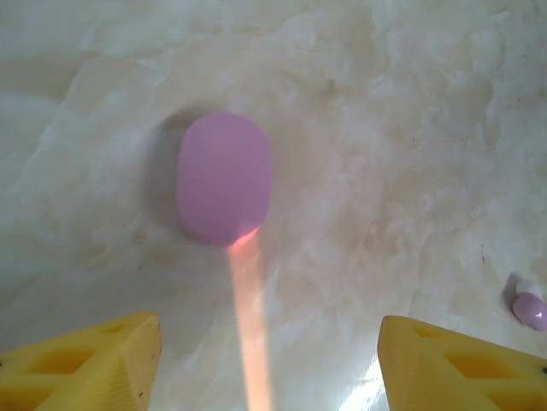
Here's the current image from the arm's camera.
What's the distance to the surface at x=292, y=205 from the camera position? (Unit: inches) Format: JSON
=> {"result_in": 6.9}
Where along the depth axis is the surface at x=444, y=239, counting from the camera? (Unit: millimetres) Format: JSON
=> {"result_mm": 193}
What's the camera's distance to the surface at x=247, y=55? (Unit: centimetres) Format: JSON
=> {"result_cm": 18.9}
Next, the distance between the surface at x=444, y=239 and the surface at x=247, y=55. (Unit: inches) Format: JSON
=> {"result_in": 6.1}
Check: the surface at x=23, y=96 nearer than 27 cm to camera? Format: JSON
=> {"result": true}
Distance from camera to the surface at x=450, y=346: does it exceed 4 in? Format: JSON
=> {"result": false}
